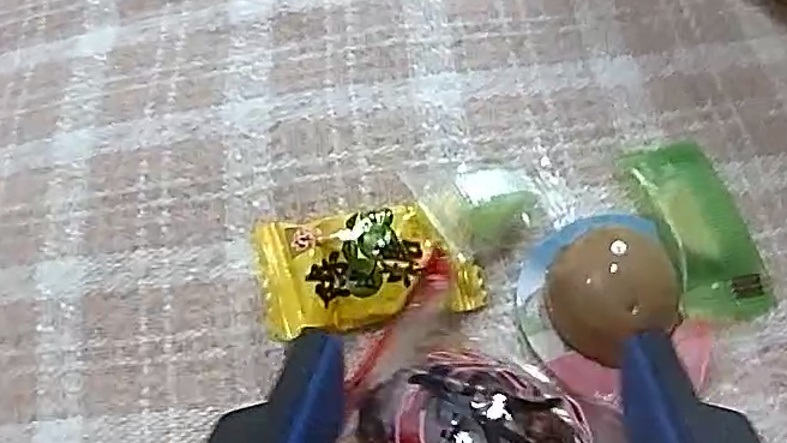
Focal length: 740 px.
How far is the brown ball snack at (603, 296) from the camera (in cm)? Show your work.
Actual size ≈ 2.7 cm
Edge pixels: (556, 330), (666, 253)
Size in the image = √((666 - 556)² + (330 - 253)²) = 134 px
Distance from the camera = focal length · actual size / size in the image = 740 · 2.7 / 134 = 14.9 cm
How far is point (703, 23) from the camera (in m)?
0.204
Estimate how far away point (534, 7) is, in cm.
20.3
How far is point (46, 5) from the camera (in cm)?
19.7
